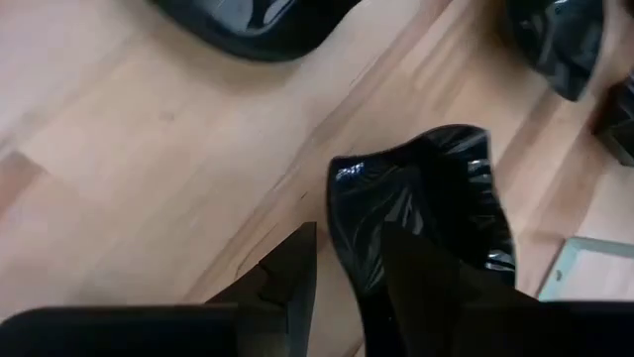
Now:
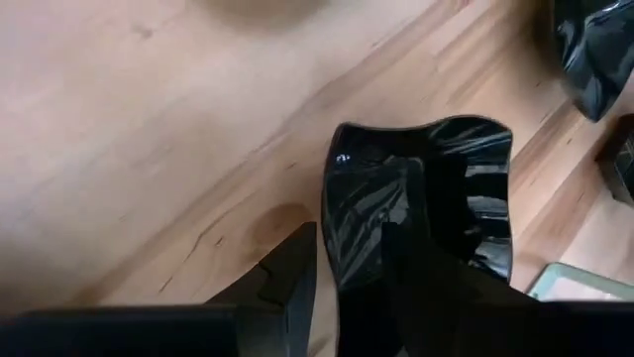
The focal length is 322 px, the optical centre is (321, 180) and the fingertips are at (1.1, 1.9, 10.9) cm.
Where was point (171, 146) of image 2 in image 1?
[205, 199]
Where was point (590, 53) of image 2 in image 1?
[553, 41]
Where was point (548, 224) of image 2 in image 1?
[557, 203]
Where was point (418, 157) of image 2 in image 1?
[414, 166]
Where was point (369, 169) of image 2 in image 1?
[366, 188]
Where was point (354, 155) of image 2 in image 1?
[351, 179]
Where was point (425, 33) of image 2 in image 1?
[396, 61]
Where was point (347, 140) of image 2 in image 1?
[340, 170]
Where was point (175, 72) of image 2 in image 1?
[197, 141]
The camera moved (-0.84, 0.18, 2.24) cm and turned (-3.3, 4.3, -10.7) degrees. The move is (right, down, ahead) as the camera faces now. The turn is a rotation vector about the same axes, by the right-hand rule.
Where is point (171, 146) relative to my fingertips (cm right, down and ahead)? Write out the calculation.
Same point in image 1: (205, 199)
Lens distortion: small
Without the rotation = (205, 199) rotated by (3.3, -4.3, 10.7) degrees = (177, 156)
Disparity in y = 156 - 146 = 10 px
Pixels from centre = 156 - 180 = -24 px
Depth = (focal length * move down - pixels from centre * move ahead) / disparity = (322 * 0.18 - (-24) * 2.24) / 10 = (57.96 - (-53.76)) / 10 = 111.72 / 10 = 11.2 cm
Right of the camera = (x - centre x) * depth / focal length = (171 - 321) * 11.2 / 322 = -5.2 cm
Down from the camera = (y - centre y) * depth / focal length = (146 - 180) * 11.2 / 322 = -1.2 cm
Offset = (right, down, depth) - fingertips = (-5.2, -1.2, 11.2) - (1.1, 1.9, 10.9) = (-6.3, -3.1, 0.3) cm
Between the fingers? no
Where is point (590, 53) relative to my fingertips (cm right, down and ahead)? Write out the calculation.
Same point in image 1: (553, 41)
Lens distortion: small
Without the rotation = (553, 41) rotated by (3.3, -4.3, 10.7) degrees = (545, 69)
Disparity in x = 545 - 590 = -45 px
Pixels from centre = 545 - 321 = 224 px
Depth = (focal length * move right - pixels from centre * move ahead) / disparity = (322 * (-0.84) - 224 * 2.24) / (-45) = (-270.48 - 501.76) / (-45) = -772.24 / (-45) = 17.2 cm
Right of the camera ≈ 14.6 cm
Down from the camera ≈ -6.9 cm
Offset = (right, down, depth) - fingertips = (14.6, -6.9, 17.2) - (1.1, 1.9, 10.9) = (13.5, -8.8, 6.3) cm
Between the fingers? no
